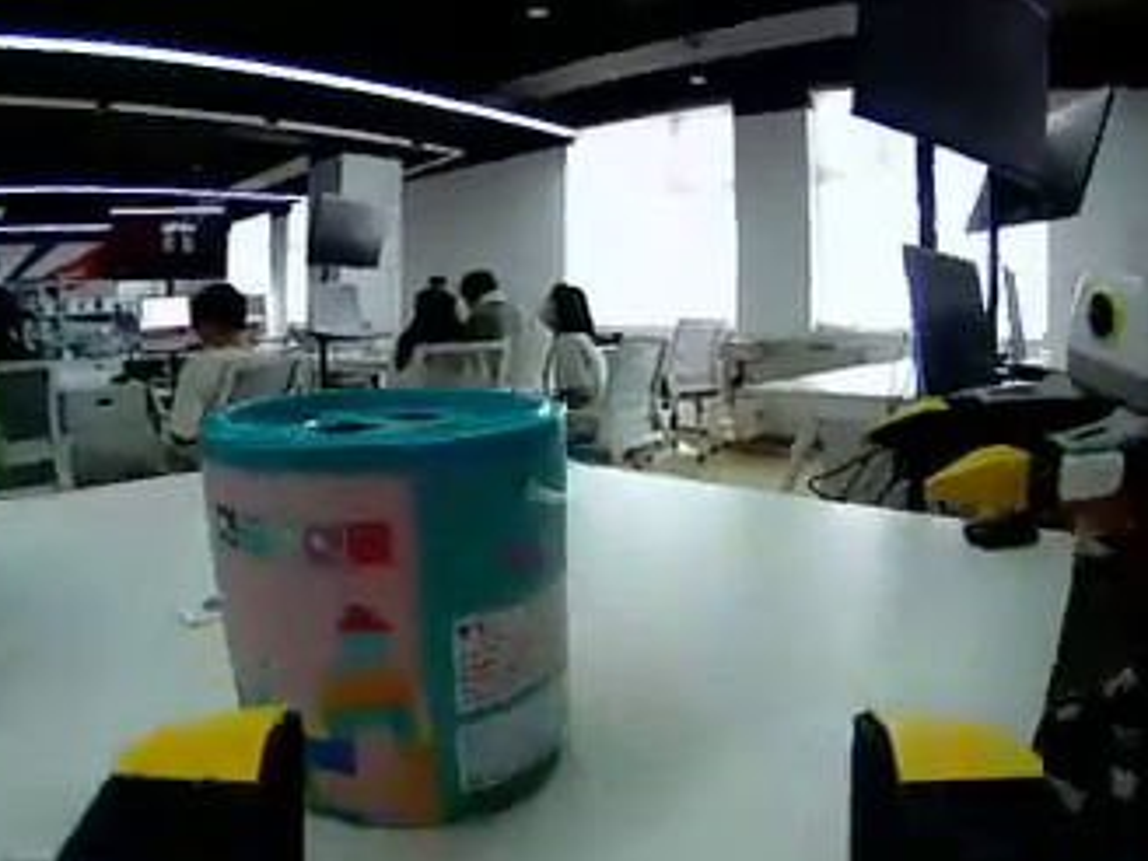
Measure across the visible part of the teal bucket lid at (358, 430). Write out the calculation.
Physical size ≈ 16.9 cm
Edges: (203, 438), (560, 420)
Size in pixels = √((560 - 203)² + (438 - 420)²) = 357 px
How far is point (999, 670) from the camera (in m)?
0.447
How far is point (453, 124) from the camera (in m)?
5.936
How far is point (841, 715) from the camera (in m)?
0.418
